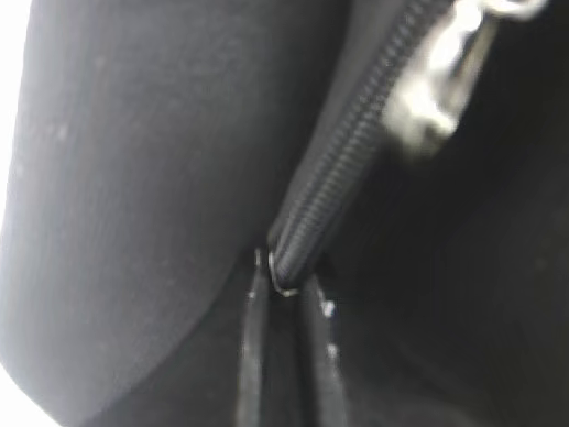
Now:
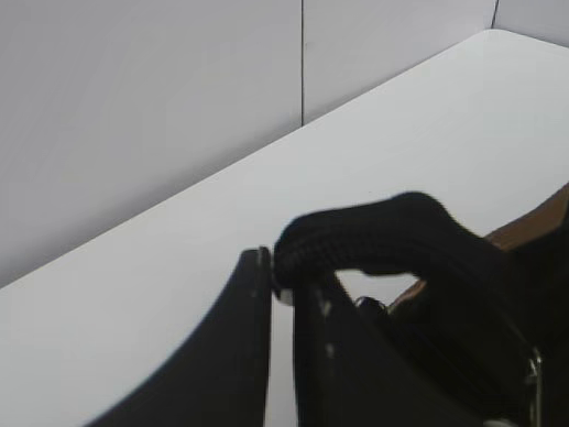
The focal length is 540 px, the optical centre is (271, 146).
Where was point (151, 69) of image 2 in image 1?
out of view
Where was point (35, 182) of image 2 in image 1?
out of view
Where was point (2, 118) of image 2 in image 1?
out of view
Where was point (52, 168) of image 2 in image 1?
out of view
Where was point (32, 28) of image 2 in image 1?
out of view
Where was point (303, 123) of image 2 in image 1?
out of view
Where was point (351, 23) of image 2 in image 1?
out of view
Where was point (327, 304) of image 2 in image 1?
on the gripper
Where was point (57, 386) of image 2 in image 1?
out of view
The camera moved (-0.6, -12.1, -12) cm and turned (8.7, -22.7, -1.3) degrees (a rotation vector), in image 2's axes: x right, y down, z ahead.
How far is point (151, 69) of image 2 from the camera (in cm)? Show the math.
In image 1: out of view, so can't triangulate
Estimated depth ≈ 46.1 cm
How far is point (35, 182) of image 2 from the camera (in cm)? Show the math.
In image 1: out of view, so can't triangulate
Estimated depth ≈ 43.0 cm
